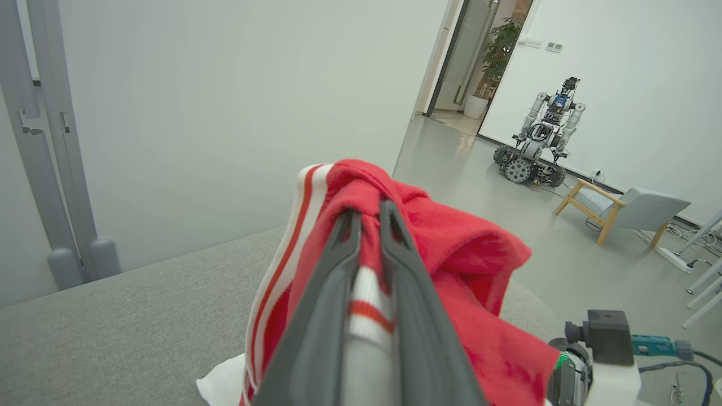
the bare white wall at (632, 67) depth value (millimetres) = 2610
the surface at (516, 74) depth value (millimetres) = 3264
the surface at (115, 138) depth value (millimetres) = 483
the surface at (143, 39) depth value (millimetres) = 444
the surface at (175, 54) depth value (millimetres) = 485
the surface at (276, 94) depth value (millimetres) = 666
